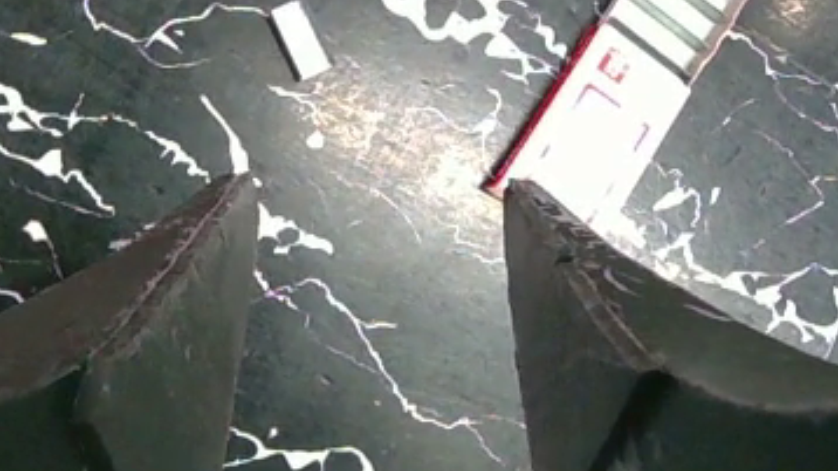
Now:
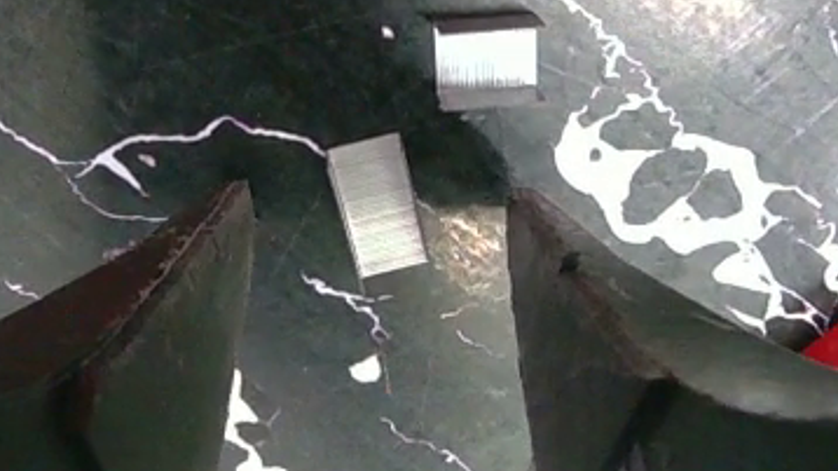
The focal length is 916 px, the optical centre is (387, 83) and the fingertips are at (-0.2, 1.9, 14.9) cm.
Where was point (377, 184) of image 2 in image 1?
[297, 30]
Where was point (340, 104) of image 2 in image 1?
out of view
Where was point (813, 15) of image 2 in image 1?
out of view
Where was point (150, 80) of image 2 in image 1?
out of view
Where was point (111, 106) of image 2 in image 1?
[159, 7]
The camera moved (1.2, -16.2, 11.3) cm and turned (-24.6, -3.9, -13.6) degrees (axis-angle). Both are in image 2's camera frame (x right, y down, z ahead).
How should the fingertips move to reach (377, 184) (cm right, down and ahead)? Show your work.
In image 1: (297, 30)
Lens distortion: small
Corrected for the turn = (297, 30) rotated by (24.6, 3.9, 13.6) degrees = (420, -413)
Disparity in y = -413 − 184 = -597 px
Pixels from centre = -413 − 83 = -496 px
Depth = (focal length × move down − pixels from centre × move ahead) ÷ disparity = (916 × (-16.2) − (-496) × 11.3) ÷ (-597) = (-14839.2 − (-5604.8)) ÷ (-597) = -9234.4 ÷ (-597) = 15.5 cm
Right of the camera = (x − centre x) × depth ÷ focal length = (377 − 387) × 15.5 ÷ 916 = -0.2 cm
Down from the camera = (y − centre y) × depth ÷ focal length = (184 − 83) × 15.5 ÷ 916 = 1.7 cm
From the fingertips = (right, down, depth) − fingertips = (-0.2, 1.7, 15.5) − (-0.2, 1.9, 14.9) = (0.0, -0.2, 0.6) cm
Between the fingers? yes
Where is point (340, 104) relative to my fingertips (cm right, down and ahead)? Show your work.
In image 1: out of view, so can't triangulate
Depth ≈ 14.8 cm
Right of the camera = (x − centre x) × depth ÷ focal length = (340 − 387) × 14.8 ÷ 916 = -0.8 cm
Down from the camera = (y − centre y) × depth ÷ focal length = (104 − 83) × 14.8 ÷ 916 = 0.3 cm
From the fingertips = (right, down, depth) − fingertips = (-0.8, 0.3, 14.8) − (-0.2, 1.9, 14.9) = (-0.6, -1.6, -0.1) cm
Between the fingers? maybe
